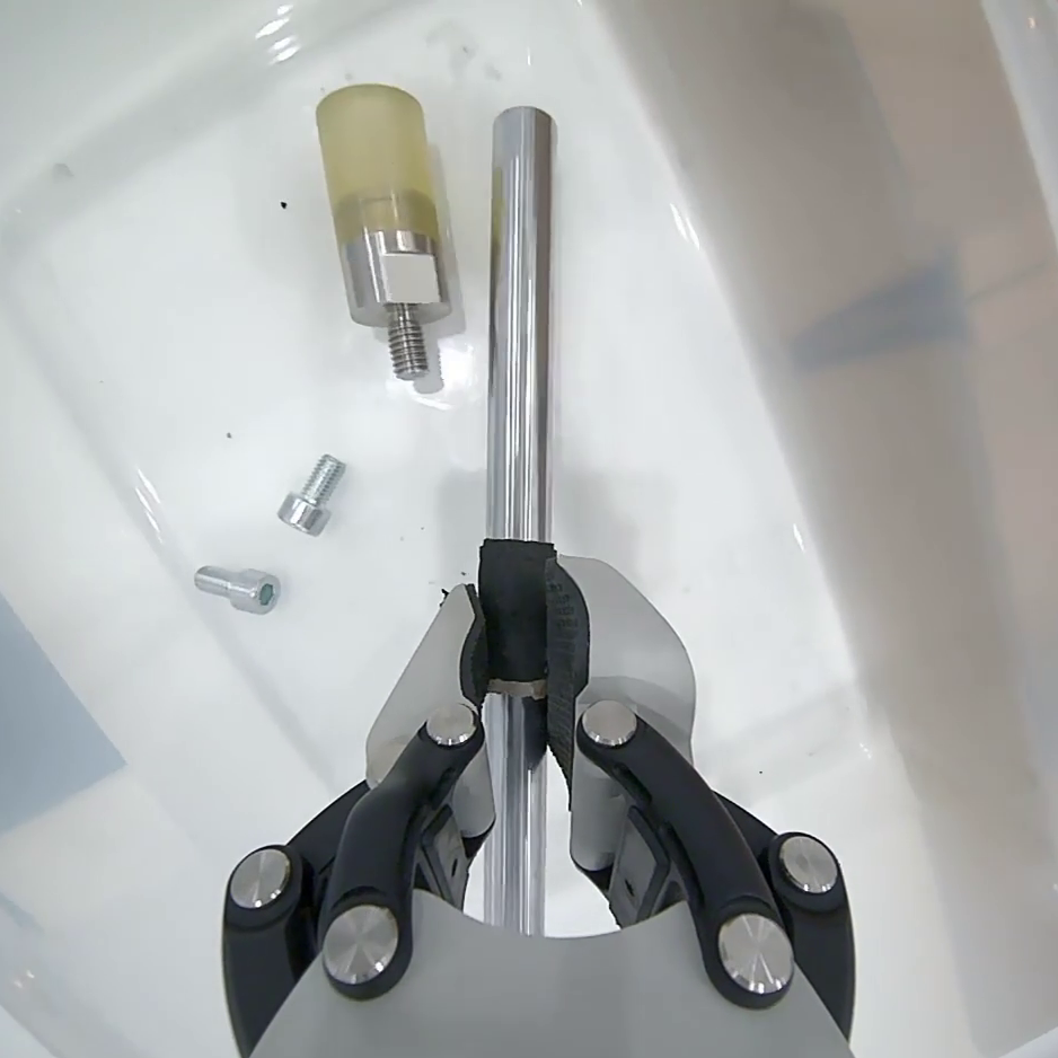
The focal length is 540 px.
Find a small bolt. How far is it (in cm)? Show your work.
Pixel: (306, 510)
Edges: (296, 528), (332, 456)
Span in the image = √((332 - 296)² + (528 - 456)²) = 80 px
Actual span ≈ 2.4 cm
Distance from the camera = focal length · actual span / span in the image = 540 · 2.4 / 80 = 16.2 cm
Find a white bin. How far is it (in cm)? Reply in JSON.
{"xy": [862, 423], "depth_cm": 13.7}
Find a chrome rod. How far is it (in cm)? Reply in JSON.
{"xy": [521, 130], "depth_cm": 12.8}
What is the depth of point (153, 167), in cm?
13.4
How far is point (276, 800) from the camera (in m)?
0.182
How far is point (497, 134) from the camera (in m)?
0.131
